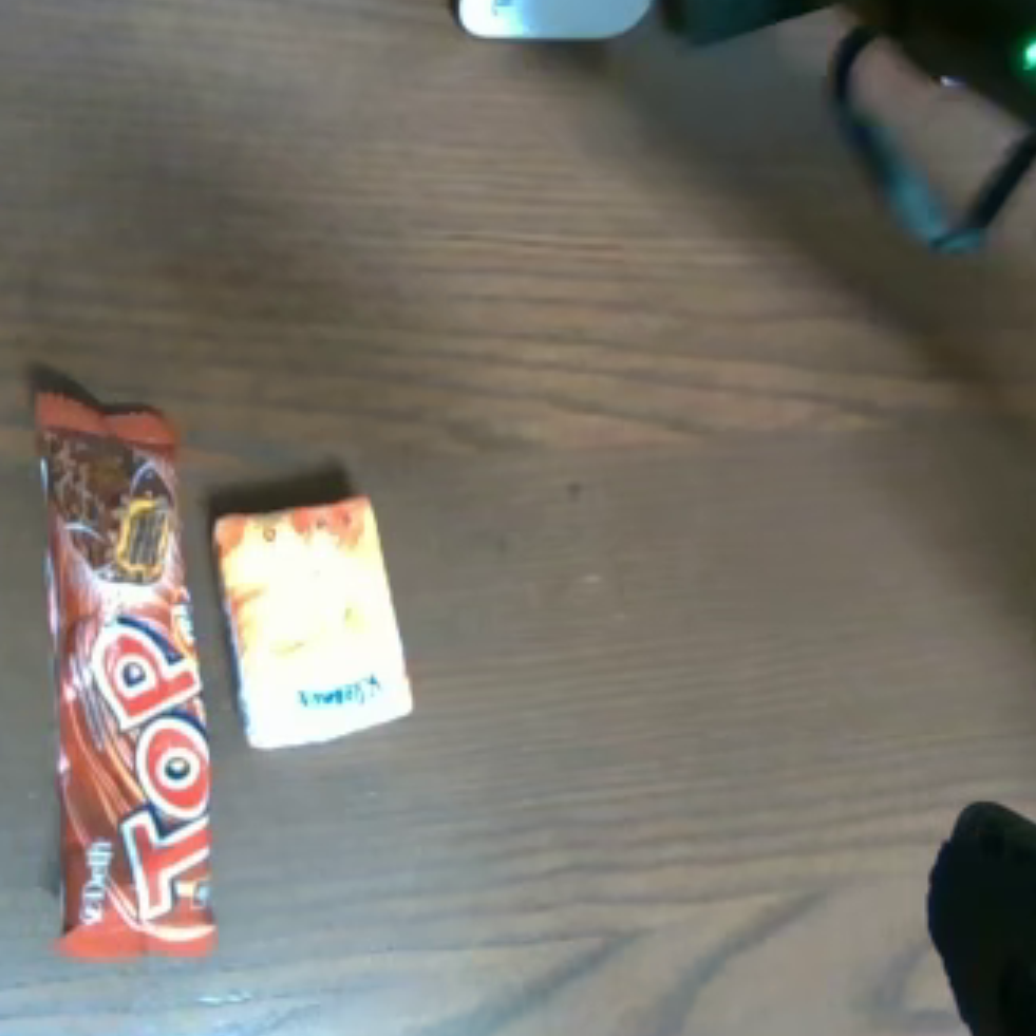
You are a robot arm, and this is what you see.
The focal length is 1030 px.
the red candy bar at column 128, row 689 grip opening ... 4 cm.
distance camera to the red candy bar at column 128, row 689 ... 32 cm.
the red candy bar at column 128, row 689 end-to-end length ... 17 cm.
